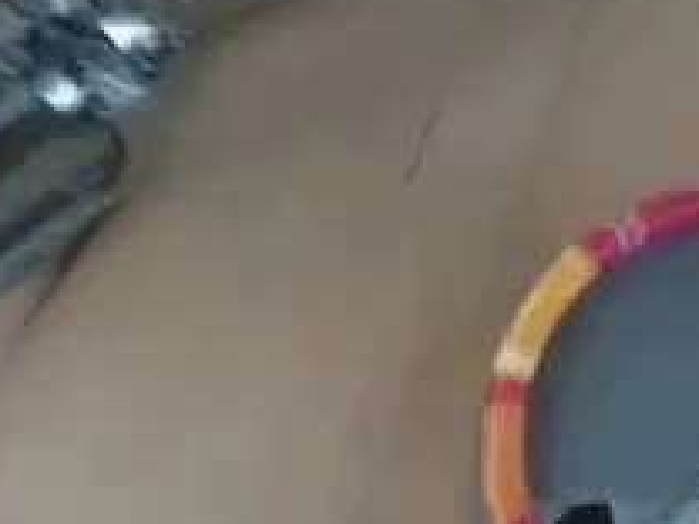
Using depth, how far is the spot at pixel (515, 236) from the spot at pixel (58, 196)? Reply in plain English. The direct distance between the spot at pixel (515, 236) and the spot at pixel (58, 196) works out to 2.4 inches.
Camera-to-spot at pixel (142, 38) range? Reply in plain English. The camera sees the spot at pixel (142, 38) at a depth of 5.8 inches.
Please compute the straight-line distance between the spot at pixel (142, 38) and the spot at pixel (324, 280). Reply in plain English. The vector from the spot at pixel (142, 38) to the spot at pixel (324, 280) has a length of 1.5 inches.
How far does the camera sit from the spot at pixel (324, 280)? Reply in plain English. The depth of the spot at pixel (324, 280) is 6.1 inches.
